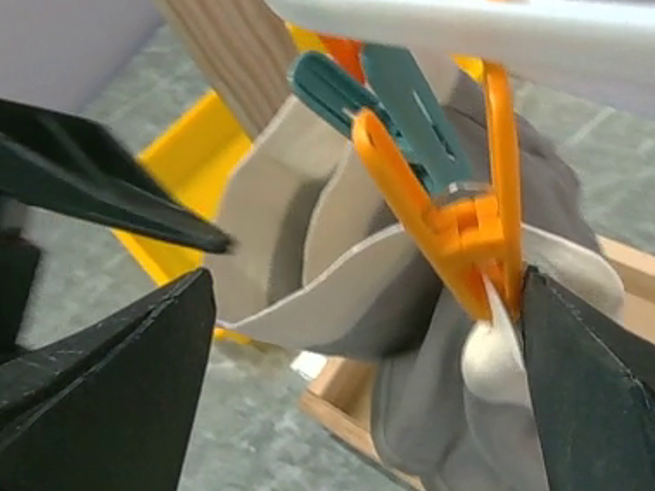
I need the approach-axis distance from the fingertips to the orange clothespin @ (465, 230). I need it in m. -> 0.007 metres.
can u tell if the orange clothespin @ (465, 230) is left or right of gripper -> Right.
